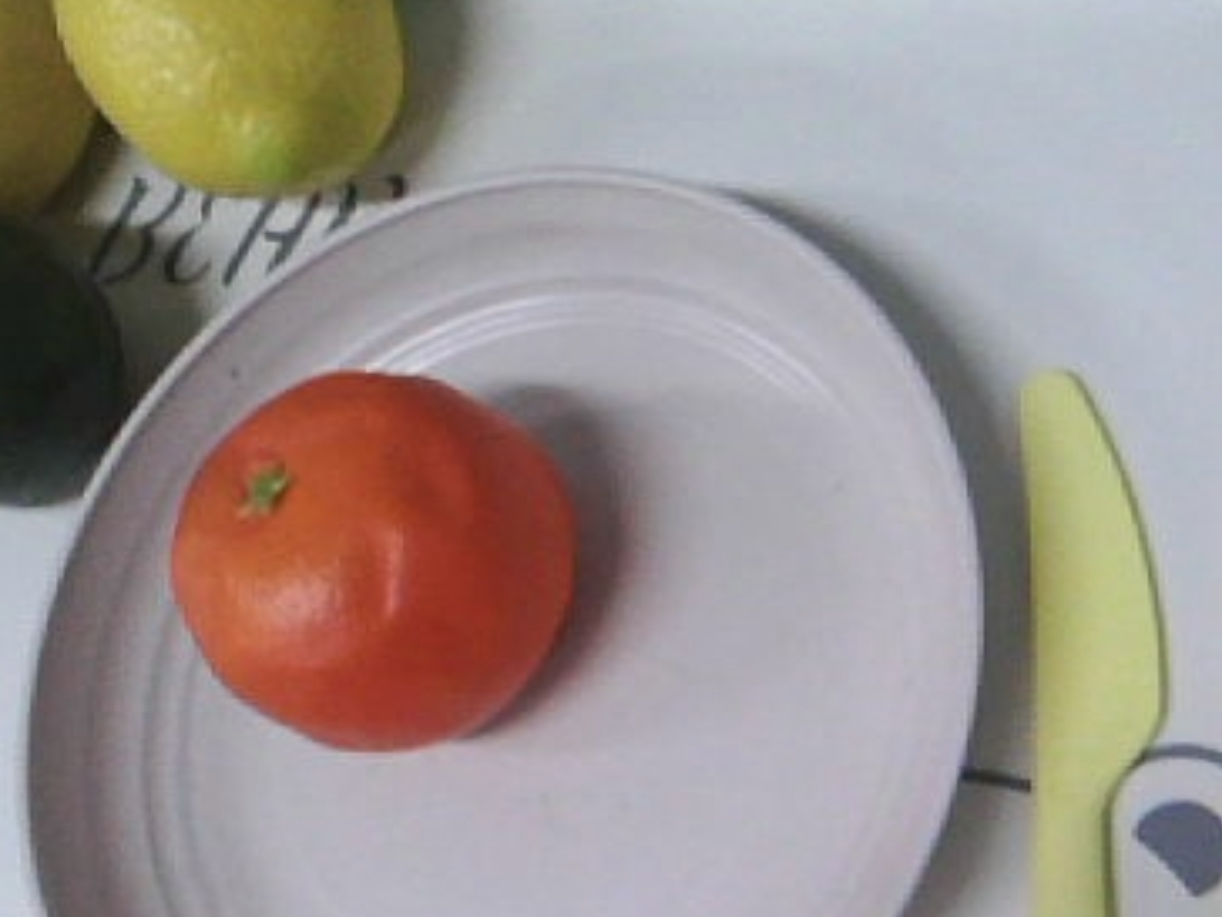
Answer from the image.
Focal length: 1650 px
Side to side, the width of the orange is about 6.6 centimeters.
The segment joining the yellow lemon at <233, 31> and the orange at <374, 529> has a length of 11.4 centimeters.
